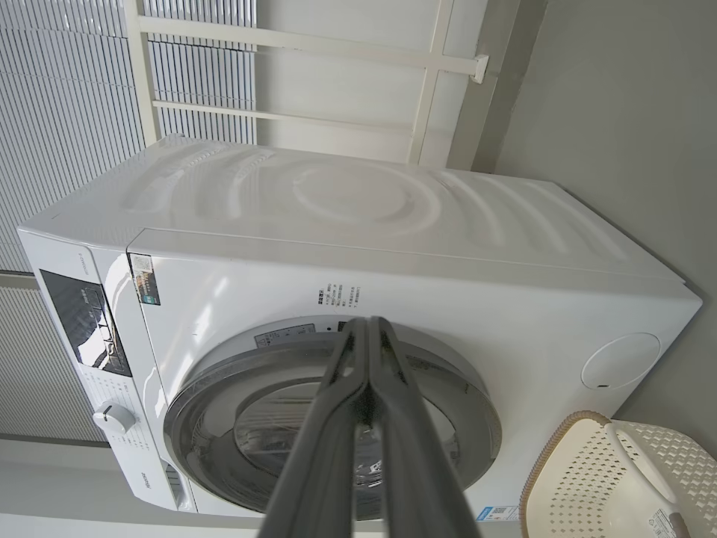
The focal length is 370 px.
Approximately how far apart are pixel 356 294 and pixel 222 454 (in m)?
0.340

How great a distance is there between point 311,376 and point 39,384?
1.843 m

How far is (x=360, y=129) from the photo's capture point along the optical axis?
111.9 cm

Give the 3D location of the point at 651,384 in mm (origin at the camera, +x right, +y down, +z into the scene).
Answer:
(410, 162, 509)

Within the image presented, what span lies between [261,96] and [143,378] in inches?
34.36

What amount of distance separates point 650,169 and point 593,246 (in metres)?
0.157

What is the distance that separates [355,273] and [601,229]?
42.4 cm

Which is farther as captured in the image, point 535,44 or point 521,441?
point 535,44

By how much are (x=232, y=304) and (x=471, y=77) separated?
3.166 feet

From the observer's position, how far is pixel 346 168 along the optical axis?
2.150 feet

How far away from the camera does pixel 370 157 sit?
1163 millimetres

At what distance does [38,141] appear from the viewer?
108.7 centimetres

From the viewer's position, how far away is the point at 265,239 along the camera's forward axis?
42.0 cm

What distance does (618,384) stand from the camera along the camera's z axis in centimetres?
50.2

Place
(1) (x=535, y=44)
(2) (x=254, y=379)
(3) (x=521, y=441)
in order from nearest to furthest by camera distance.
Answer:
(2) (x=254, y=379) < (3) (x=521, y=441) < (1) (x=535, y=44)

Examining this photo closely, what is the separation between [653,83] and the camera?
0.533 m

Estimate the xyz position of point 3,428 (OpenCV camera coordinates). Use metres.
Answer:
(-1.787, 0.805, 1.750)

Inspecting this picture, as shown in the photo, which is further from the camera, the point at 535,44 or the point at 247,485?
the point at 535,44

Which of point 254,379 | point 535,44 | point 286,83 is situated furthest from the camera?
point 286,83

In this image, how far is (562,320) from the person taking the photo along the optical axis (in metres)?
0.433

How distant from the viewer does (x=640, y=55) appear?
1.827ft

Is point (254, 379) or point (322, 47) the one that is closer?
point (254, 379)

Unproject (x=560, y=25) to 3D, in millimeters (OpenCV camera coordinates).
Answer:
(430, -521, 766)
